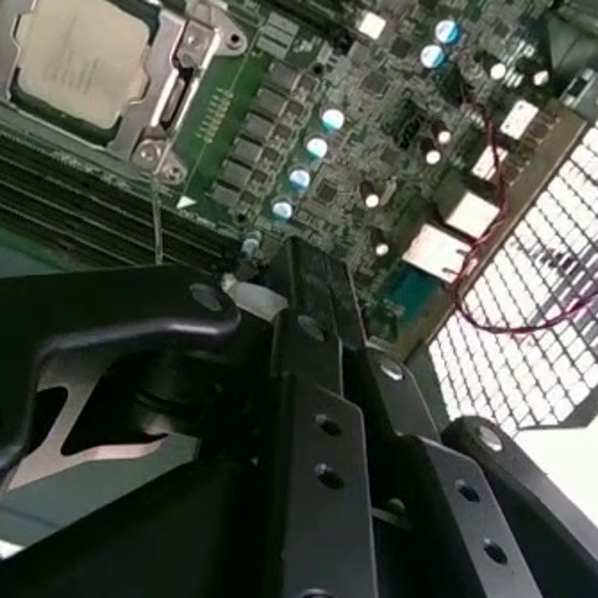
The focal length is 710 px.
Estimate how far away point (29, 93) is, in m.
0.262
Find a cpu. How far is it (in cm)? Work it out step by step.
Pixel: (83, 50)
Endpoints: (20, 28), (144, 88)
Size in the image = sqrt((144 - 20)**2 + (88 - 28)**2) = 138 px
Actual size ~ 4.8 cm
Distance = focal length * actual size / size in the image = 710 * 4.8 / 138 = 24.7 cm
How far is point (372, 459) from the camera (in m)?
0.106
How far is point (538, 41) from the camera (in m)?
0.253
